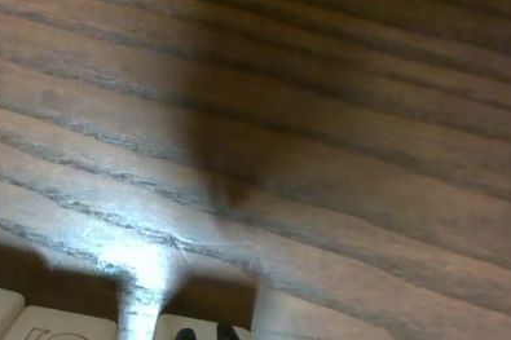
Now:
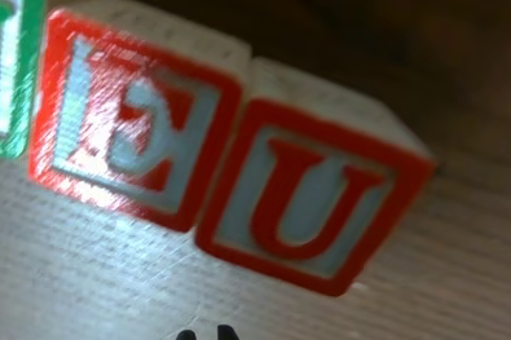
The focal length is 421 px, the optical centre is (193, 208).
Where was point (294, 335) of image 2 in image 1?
out of view
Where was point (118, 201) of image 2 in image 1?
out of view
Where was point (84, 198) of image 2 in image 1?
out of view
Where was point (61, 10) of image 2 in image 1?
out of view
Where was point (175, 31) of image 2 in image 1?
out of view
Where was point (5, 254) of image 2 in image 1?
out of view
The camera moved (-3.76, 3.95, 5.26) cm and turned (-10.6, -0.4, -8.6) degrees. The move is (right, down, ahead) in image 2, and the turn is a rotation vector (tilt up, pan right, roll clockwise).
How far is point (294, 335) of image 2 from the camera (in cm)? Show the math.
Same point in image 1: out of view, so can't triangulate
Estimated depth ≈ 12.3 cm
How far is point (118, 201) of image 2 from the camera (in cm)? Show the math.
Same point in image 1: out of view, so can't triangulate
Estimated depth ≈ 7.1 cm
